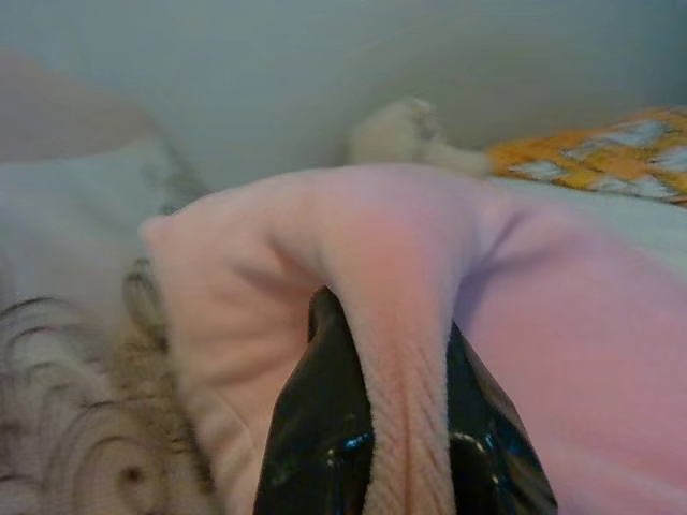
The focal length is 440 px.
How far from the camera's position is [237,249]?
4.86 inches

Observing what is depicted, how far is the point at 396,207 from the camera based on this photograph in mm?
86

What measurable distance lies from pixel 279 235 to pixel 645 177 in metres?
1.175

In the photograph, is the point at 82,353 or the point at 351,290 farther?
the point at 82,353

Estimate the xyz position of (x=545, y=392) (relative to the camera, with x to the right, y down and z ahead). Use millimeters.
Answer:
(47, 31, 104)

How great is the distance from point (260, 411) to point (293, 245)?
2.00 inches

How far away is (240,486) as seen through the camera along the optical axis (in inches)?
4.55

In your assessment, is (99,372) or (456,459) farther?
(99,372)

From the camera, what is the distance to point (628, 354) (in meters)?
0.110

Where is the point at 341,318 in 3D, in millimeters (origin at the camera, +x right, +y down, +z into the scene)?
(-1, 9, 66)

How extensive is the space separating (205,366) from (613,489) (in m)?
0.102

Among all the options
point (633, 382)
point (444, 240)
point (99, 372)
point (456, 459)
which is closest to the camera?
point (456, 459)

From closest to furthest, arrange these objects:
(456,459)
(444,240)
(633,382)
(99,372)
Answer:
(456,459) < (444,240) < (633,382) < (99,372)

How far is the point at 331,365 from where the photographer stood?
62 mm

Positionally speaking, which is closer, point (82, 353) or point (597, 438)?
point (597, 438)

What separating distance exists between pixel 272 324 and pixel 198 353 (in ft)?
0.084

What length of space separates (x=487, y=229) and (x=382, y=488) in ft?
0.248

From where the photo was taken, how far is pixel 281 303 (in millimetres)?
119

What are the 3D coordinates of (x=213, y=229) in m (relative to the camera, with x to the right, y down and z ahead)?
(-0.042, -0.010, 0.138)

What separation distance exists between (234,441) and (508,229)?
9.5cm

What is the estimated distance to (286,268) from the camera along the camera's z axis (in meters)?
0.114

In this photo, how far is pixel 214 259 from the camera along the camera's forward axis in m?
0.130

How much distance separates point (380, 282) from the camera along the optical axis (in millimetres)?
66
